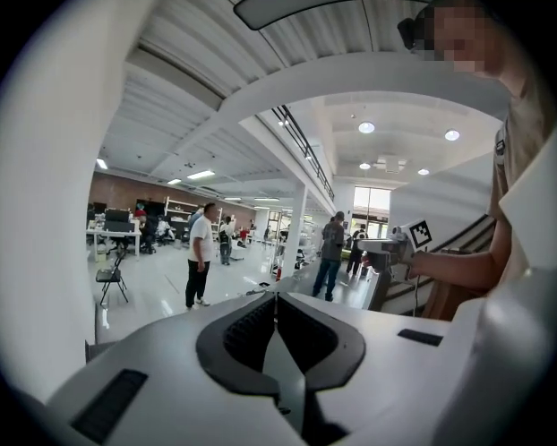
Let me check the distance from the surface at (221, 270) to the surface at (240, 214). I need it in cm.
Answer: around 358.1 centimeters
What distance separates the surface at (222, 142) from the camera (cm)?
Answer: around 225.3 centimeters
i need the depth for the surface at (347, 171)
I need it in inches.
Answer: around 277.1 inches
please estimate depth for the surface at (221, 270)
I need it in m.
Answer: around 3.572 meters
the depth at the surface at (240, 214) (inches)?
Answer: around 262.3 inches
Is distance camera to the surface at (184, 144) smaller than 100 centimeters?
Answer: no
